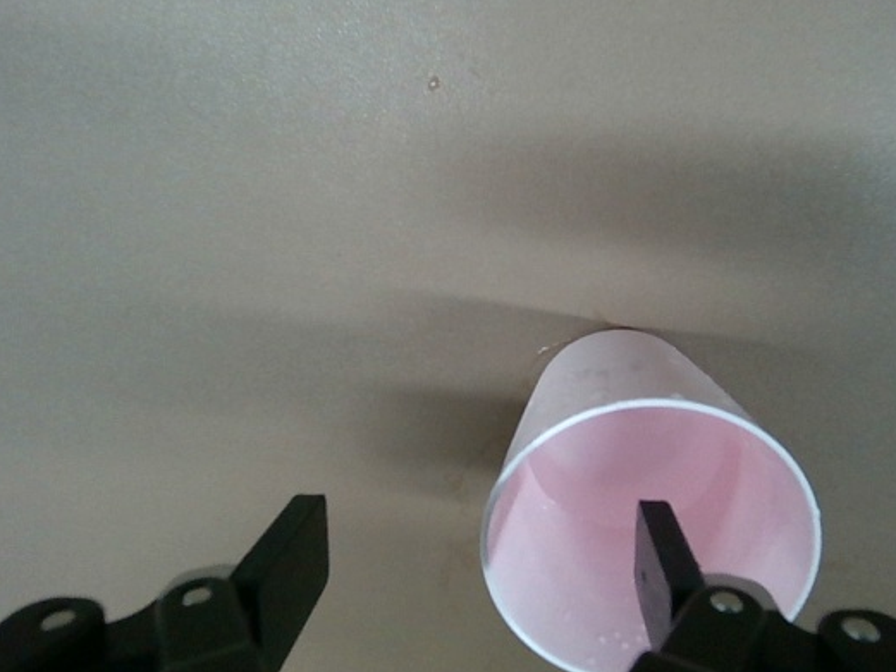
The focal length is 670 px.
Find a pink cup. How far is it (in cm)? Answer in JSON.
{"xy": [626, 425], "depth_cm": 22.9}
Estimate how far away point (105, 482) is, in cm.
24.6
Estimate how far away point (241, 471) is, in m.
0.24
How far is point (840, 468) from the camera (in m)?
0.23
